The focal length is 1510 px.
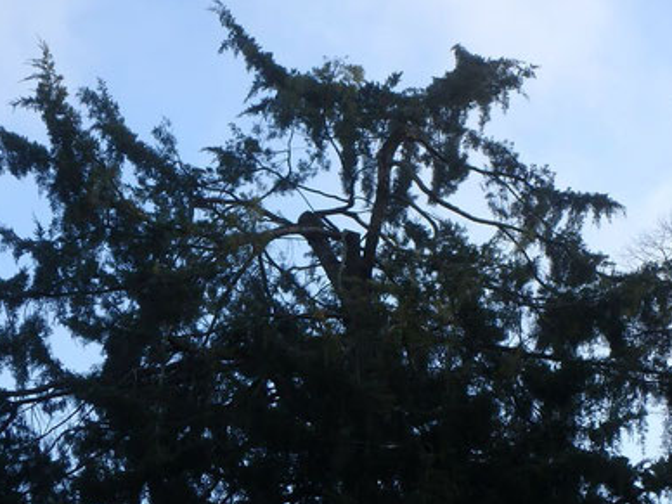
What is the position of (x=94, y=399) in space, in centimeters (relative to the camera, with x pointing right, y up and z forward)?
(-236, -144, 1469)

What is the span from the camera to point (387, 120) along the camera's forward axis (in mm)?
18795

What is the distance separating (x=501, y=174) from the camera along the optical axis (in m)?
19.3

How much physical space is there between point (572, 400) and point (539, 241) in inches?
127

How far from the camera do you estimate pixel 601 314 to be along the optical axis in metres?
16.7

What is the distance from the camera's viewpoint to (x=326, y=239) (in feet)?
60.9

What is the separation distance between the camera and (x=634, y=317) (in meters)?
16.8

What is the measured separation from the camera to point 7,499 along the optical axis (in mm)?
15093

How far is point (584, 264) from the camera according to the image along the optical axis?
17.8m

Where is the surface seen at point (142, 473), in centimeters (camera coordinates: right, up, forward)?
(-183, -210, 1424)

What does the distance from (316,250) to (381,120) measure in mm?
1853

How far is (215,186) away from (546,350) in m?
4.56

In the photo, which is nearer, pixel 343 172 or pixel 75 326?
pixel 75 326

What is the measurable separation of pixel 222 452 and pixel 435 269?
324 cm

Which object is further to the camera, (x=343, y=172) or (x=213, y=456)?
(x=343, y=172)

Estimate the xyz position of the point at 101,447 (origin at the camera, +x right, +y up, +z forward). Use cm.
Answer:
(-234, -195, 1498)

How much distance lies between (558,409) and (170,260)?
4.37 meters

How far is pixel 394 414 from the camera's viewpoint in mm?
14375

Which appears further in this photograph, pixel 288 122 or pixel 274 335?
pixel 288 122

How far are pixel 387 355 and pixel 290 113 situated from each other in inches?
190

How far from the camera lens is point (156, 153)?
1770 centimetres
